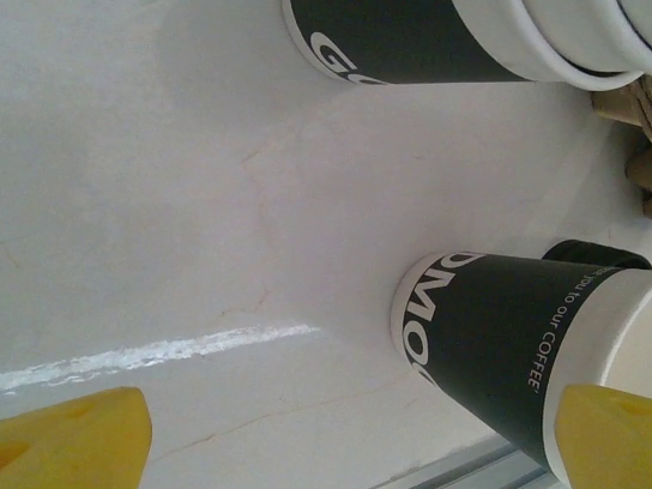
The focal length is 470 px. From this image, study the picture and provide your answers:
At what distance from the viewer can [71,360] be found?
0.524ft

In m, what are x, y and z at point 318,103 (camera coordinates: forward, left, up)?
(0.190, 0.003, 0.057)

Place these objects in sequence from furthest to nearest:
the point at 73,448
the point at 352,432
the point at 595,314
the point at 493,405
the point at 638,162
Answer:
the point at 638,162, the point at 352,432, the point at 493,405, the point at 595,314, the point at 73,448

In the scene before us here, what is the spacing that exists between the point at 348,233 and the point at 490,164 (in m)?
0.096

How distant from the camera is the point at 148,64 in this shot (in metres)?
0.157

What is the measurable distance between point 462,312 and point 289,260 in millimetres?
73

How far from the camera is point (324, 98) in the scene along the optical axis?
0.629 feet

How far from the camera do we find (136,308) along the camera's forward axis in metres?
0.168

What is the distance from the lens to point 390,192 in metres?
0.217

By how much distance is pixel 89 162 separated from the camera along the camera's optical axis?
0.501 ft

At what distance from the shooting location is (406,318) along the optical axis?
0.219m

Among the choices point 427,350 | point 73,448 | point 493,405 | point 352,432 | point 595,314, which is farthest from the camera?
point 352,432

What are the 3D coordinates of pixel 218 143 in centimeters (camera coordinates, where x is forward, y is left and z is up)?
(17.3, 3.9, 3.7)

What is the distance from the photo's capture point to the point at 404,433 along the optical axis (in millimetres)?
247

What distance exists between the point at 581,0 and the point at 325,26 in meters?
0.091

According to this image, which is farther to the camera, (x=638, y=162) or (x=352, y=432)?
(x=638, y=162)

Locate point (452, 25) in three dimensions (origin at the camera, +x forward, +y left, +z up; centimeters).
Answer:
(10.9, -3.0, 5.2)

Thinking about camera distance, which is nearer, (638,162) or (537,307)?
(537,307)

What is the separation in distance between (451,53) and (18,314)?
0.492 feet

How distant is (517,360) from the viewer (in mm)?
160

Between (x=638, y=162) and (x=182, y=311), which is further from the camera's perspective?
(x=638, y=162)

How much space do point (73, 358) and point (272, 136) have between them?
10.5cm

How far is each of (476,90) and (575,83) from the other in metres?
0.137
